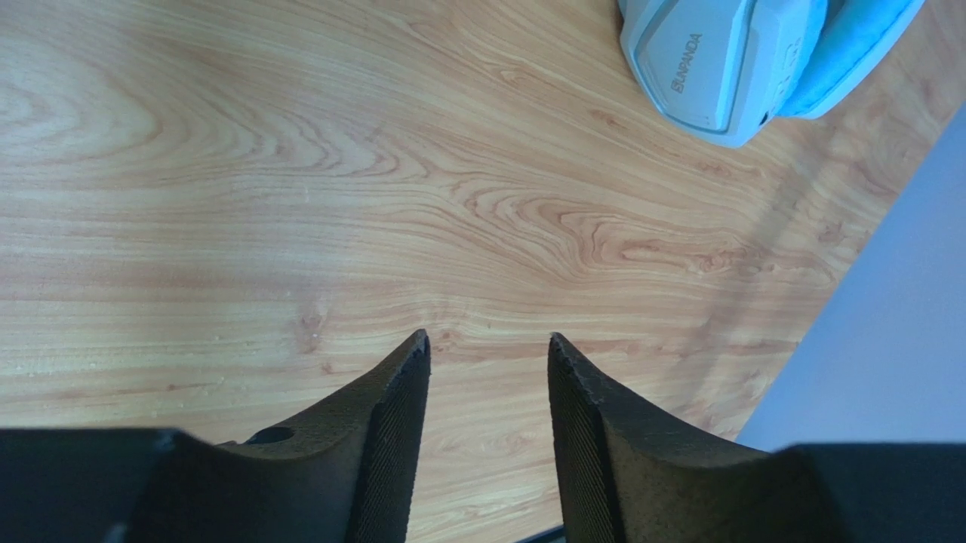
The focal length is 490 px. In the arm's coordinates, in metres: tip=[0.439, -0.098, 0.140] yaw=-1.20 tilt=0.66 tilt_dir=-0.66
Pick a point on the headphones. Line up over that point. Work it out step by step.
Headphones: pixel (739, 61)
Spot straight below the gripper: (345, 199)
Gap right in the image ≈ 0.189 m
Gap up in the image ≈ 0.058 m
Image right, in the arm's axes = (cos(yaw), sin(yaw)) = (cos(-1.20), sin(-1.20)) = (0.362, -0.932)
Image up, in the arm's axes = (-sin(yaw), cos(yaw)) = (0.932, 0.362)
Move = gap right × image right + gap up × image up = 0.189 × (0.362, -0.932) + 0.058 × (0.932, 0.362) = (0.122, -0.155) m
New position = tip + move = (0.439, -0.098) + (0.122, -0.155) = (0.561, -0.253) m
Distance to move = √(0.122² + (-0.155)²) = 0.197 m
Lined up before the move (within 0.02 m)? 0.197 ≥ 0.02, so no
